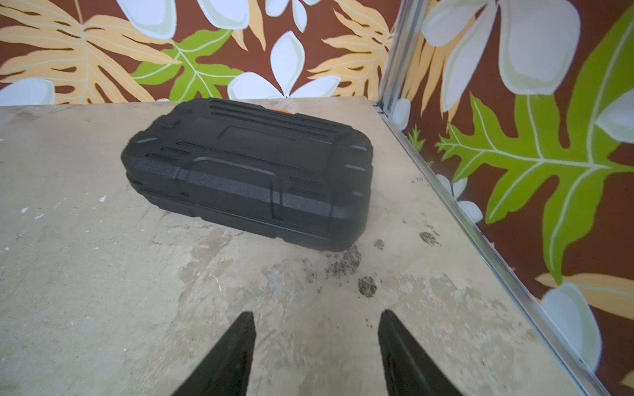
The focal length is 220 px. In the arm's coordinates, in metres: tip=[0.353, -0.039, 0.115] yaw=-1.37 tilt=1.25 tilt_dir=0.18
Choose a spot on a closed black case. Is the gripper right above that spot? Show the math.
Closed black case: at (247, 172)
Going straight down, the gripper lands at: (308, 371)
Offset right in the picture ≈ -0.062 m
Offset up in the picture ≈ 0.126 m
Picture right, in the arm's axes = (cos(yaw), sin(yaw)) = (cos(-1.37), sin(-1.37)) = (0.199, -0.980)
Picture up, in the arm's axes = (-sin(yaw), cos(yaw)) = (0.980, 0.199)
Move = offset right × picture right + offset up × picture up = -0.062 × (0.199, -0.980) + 0.126 × (0.980, 0.199) = (0.111, 0.086) m
Goal = tip + move = (0.353, -0.039) + (0.111, 0.086) = (0.464, 0.047) m
Length of the move = √(0.111² + 0.086²) = 0.140 m
Lined up (within 0.02 m)? 0.140 ≥ 0.02, so no
